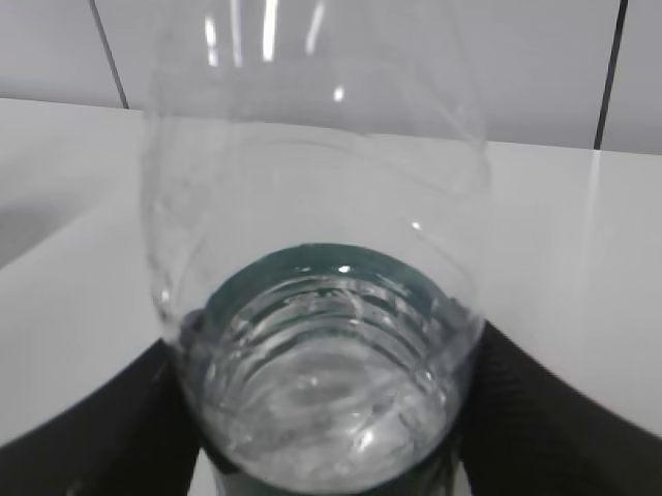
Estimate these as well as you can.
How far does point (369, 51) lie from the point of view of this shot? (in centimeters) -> 36.8 centimeters.
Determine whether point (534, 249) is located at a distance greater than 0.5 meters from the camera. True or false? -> False.
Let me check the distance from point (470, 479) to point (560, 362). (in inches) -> 4.1 inches.
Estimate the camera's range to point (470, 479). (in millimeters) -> 104 millimeters.
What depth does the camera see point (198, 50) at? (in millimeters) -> 431 millimeters.
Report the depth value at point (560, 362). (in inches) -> 7.6 inches.
